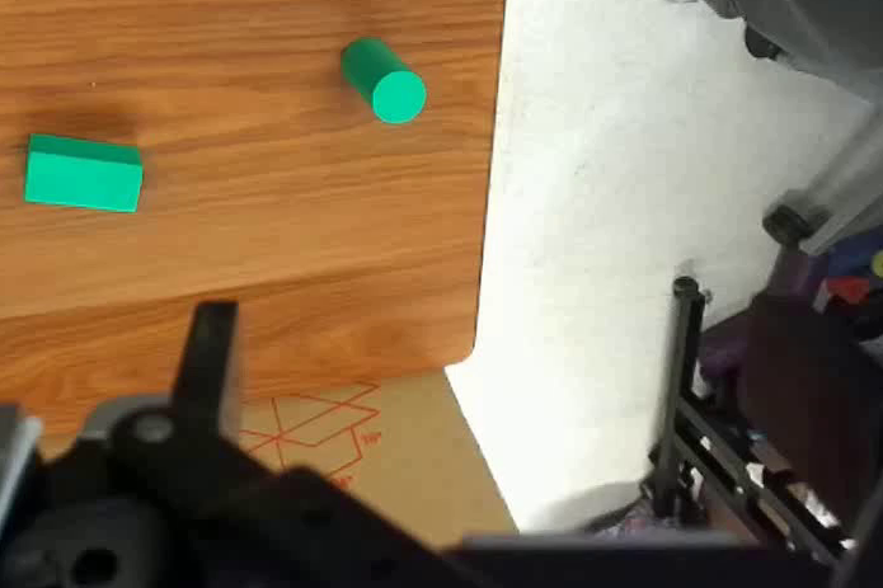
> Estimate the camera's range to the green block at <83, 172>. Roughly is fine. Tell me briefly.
In camera coordinates, the green block at <83, 172> has a depth of 20in.
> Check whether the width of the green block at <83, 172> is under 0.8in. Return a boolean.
False
